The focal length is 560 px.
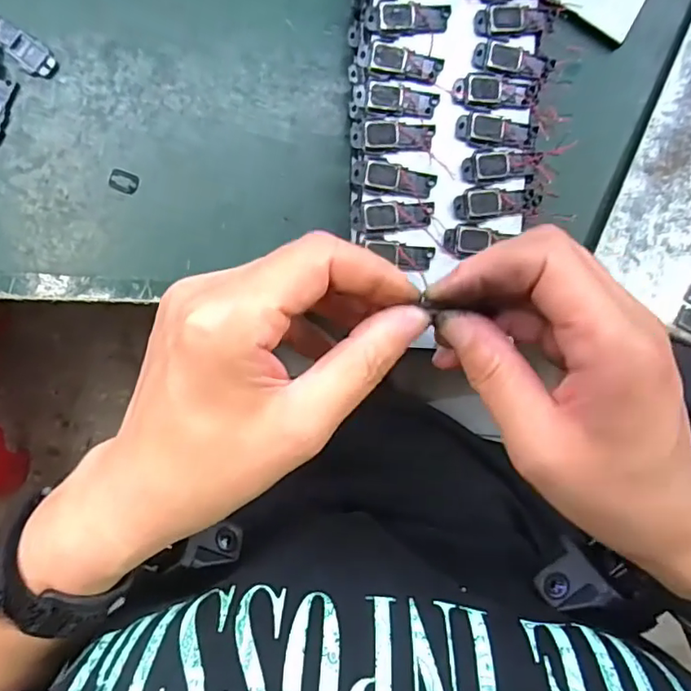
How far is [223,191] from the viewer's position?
0.305m

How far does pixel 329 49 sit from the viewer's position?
11.85 inches

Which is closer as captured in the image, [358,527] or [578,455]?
[578,455]

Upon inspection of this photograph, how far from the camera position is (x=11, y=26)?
0.284 meters

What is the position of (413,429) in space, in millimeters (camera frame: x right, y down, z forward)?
(44, 55, 367)

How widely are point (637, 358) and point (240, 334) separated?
0.123m

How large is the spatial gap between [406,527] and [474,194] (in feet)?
0.587

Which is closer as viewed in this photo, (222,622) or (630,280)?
(222,622)

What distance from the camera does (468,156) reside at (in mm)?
274

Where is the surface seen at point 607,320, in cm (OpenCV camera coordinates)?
(8.2, -0.8, 17.6)

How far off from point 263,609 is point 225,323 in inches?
4.69

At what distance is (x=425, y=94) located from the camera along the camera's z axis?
10.60 inches

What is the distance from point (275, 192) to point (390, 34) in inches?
3.80

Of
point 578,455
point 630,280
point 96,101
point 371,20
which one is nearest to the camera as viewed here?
point 578,455

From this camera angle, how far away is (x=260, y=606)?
0.714ft

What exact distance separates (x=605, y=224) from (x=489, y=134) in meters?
0.096

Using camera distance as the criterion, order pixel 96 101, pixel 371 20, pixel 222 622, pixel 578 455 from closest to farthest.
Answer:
1. pixel 578 455
2. pixel 222 622
3. pixel 371 20
4. pixel 96 101

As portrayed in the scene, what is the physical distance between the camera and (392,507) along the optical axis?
34.2 centimetres

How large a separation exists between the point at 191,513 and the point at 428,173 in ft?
0.612

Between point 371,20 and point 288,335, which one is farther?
point 371,20

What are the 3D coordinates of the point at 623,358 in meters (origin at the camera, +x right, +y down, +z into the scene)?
(0.087, 0.004, 0.175)

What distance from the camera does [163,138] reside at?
0.297m

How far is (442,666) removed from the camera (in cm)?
20.3
